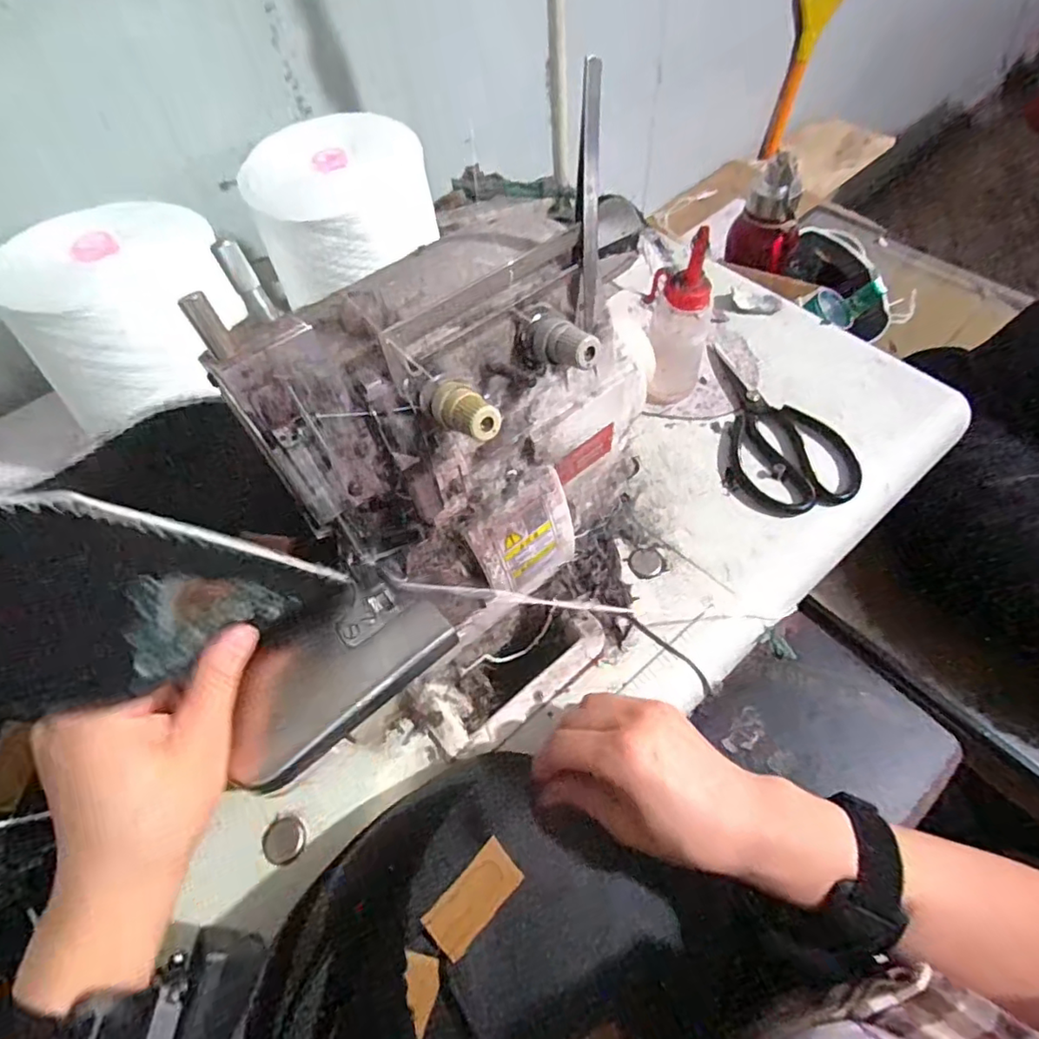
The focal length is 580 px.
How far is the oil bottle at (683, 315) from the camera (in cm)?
47.1
